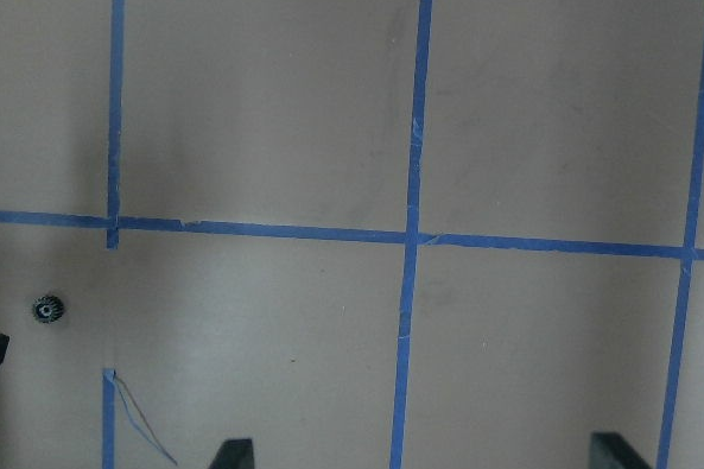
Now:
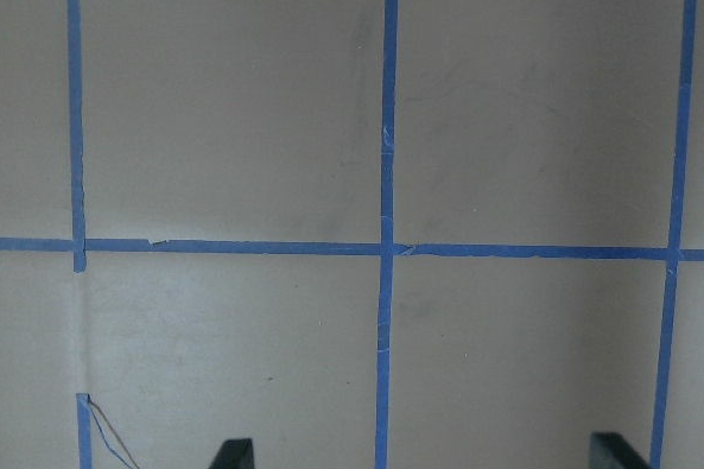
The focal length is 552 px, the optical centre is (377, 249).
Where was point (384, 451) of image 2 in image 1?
[400, 436]
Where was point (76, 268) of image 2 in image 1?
[109, 246]
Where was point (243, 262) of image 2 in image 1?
[272, 246]
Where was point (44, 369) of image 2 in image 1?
[72, 344]
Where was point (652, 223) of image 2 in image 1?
[669, 222]
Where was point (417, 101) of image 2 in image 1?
[446, 95]
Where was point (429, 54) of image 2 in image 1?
[459, 50]
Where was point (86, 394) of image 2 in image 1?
[112, 370]
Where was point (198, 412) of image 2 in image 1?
[221, 391]
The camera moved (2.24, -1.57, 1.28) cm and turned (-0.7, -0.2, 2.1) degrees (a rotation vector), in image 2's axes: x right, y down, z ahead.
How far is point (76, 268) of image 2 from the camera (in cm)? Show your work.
In image 1: (109, 246)
Lens distortion: small
Without the rotation = (109, 246) rotated by (0.7, 0.2, -2.1) degrees = (111, 249)
Shift in x = 111 − 76 = 35 px
Pixels from centre = 111 − 377 = -266 px
Depth = (focal length × move right − pixels from centre × move ahead) ÷ shift = (552 × 2.24 − (-266) × 1.28) ÷ 35 = (1236.48 − (-340.48)) ÷ 35 = 1576.96 ÷ 35 = 45.1 cm
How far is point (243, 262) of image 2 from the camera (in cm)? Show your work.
In image 1: (272, 246)
Lens distortion: small
Without the rotation = (272, 246) rotated by (0.7, 0.2, -2.1) degrees = (274, 243)
Shift in x = 274 − 243 = 31 px
Pixels from centre = 274 − 377 = -103 px
Depth = (focal length × move right − pixels from centre × move ahead) ÷ shift = (552 × 2.24 − (-103) × 1.28) ÷ 31 = (1236.48 − (-131.84)) ÷ 31 = 1368.32 ÷ 31 = 44.1 cm
